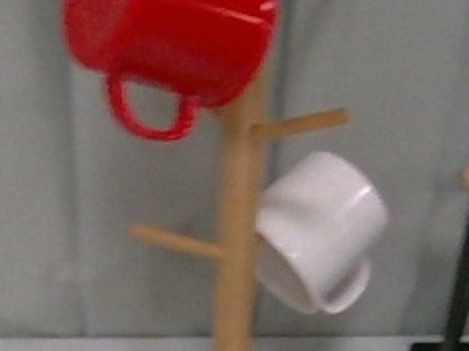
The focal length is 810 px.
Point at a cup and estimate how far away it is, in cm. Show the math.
Position in the image: (171, 7)
Edges: (64, 4), (262, 56)
Apparent size = √((262 − 64)² + (56 − 4)²) = 205 px
Physical size ≈ 8.9 cm
Distance from the camera = focal length × physical size ÷ apparent size = 810 × 8.9 ÷ 205 = 35.2 cm
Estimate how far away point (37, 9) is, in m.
0.449
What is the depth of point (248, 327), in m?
0.458
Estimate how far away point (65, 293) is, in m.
0.571
